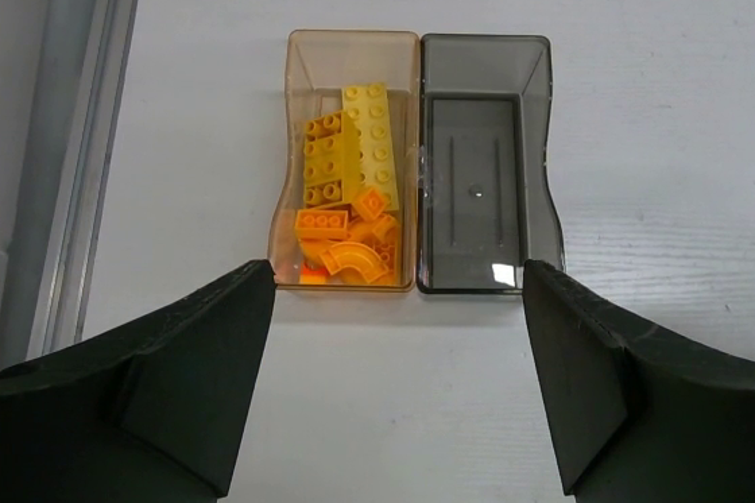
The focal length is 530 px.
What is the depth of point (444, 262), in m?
0.35
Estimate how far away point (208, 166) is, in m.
0.37
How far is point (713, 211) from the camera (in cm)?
36.2
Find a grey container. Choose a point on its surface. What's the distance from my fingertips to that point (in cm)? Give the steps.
Where the fingertips would meet: at (394, 271), depth ≈ 14.9 cm
Grey container: at (487, 209), depth ≈ 35.9 cm
Forward = object depth - fingertip depth = 35.9 - 14.9 = 21.0 cm
Right of the fingertips ≈ 5.5 cm
Down from the fingertips ≈ -1.9 cm
Distance = sqrt(forward^2 + right^2 + down^2) = sqrt(21.0^2 + 5.5^2 + (-1.9)^2) = 21.8 cm
